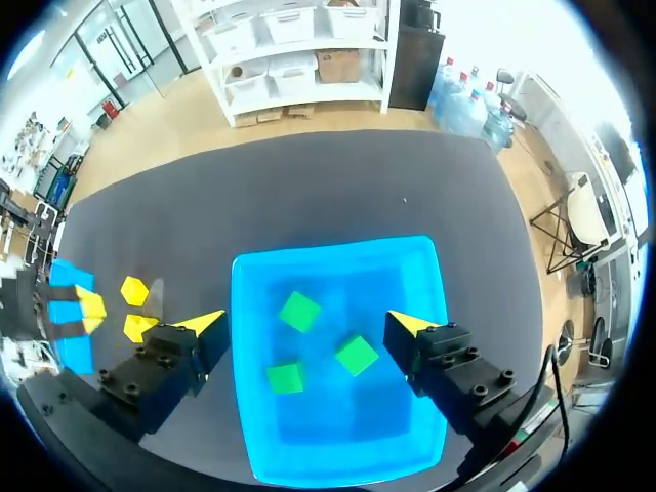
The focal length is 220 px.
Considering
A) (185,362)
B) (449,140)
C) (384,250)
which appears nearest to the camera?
(185,362)

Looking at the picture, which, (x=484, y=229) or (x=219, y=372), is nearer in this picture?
(x=219, y=372)

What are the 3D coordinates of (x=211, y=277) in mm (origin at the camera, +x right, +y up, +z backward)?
(-129, -47, -245)

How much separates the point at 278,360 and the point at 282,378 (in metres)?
0.03

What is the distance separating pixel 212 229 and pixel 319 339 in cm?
19.4

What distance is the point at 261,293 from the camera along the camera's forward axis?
0.720 feet

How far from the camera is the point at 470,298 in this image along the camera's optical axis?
0.20 meters

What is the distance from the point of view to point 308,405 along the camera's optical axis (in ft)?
0.60

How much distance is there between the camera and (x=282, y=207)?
267 millimetres

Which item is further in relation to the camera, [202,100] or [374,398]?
[202,100]

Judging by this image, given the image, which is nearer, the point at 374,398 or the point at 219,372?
the point at 374,398

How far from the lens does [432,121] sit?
119.5 cm

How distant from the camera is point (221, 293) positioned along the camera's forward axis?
0.24 meters

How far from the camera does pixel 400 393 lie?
17.7 centimetres

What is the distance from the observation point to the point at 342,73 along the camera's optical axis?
111.4 centimetres

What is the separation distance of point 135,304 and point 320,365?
276 millimetres

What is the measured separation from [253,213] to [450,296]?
261mm

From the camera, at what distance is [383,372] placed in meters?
0.19

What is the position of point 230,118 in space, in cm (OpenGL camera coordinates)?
(-60.1, 85.6, -127.3)

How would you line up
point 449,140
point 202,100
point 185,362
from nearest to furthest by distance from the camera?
1. point 185,362
2. point 449,140
3. point 202,100

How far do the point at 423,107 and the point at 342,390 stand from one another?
169.0 centimetres

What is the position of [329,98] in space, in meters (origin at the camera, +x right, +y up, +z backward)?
(0.091, 0.898, -1.173)
